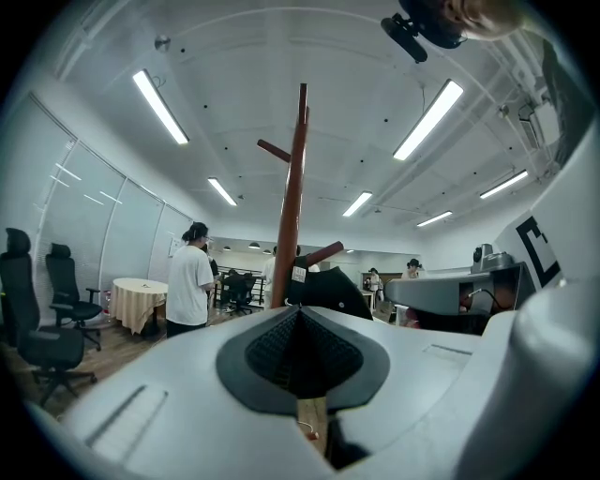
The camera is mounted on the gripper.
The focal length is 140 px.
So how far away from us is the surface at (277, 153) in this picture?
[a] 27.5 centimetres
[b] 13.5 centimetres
a
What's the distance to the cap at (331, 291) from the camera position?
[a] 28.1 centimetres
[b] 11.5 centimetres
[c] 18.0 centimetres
c
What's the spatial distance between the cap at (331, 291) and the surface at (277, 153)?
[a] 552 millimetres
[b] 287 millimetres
b
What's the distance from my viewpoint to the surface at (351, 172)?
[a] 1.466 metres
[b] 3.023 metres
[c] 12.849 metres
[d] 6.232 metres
b
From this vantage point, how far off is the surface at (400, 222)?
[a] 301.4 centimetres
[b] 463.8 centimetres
b
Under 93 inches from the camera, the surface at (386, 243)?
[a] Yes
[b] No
b
